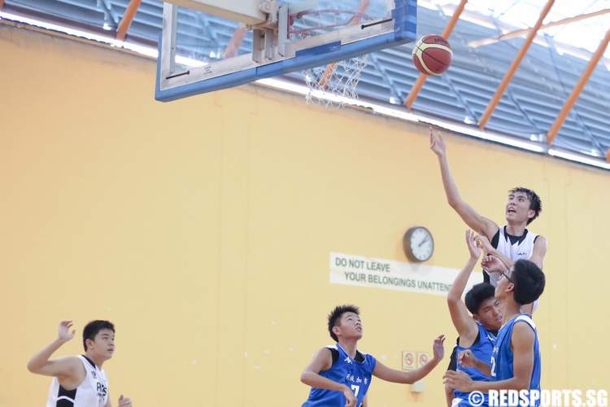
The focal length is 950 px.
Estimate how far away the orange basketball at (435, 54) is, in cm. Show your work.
Opposite edges: (432, 34), (432, 75)
Real span ≈ 28.5 cm
Span in the image = 75 - 34 = 41 px
Depth = focal length · real span / span in the image = 950 · 28.5 / 41 = 660.4 cm
